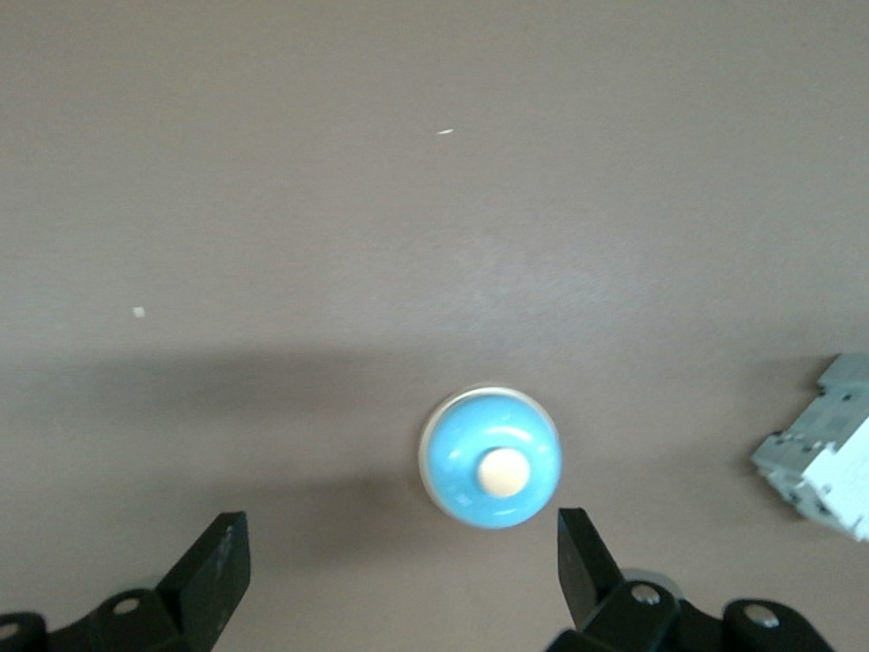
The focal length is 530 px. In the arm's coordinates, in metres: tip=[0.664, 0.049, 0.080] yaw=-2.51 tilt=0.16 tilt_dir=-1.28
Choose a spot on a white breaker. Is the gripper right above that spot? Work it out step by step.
White breaker: at (827, 463)
Spot straight below the gripper: (403, 460)
Offset right in the picture ≈ 0.185 m
Offset up in the picture ≈ 0.002 m
Picture right, in the arm's axes = (cos(yaw), sin(yaw)) = (cos(-2.51), sin(-2.51)) = (-0.807, -0.590)
Picture up, in the arm's axes = (-sin(yaw), cos(yaw)) = (0.590, -0.807)
Move = offset right × picture right + offset up × picture up = 0.185 × (-0.807, -0.590) + 0.002 × (0.590, -0.807) = (-0.148, -0.111) m
Goal = tip + move = (0.664, 0.049) + (-0.148, -0.111) = (0.516, -0.062) m
Length of the move = √((-0.148)² + (-0.111)²) = 0.185 m
Lined up (within 0.02 m)? 0.185 ≥ 0.02, so no
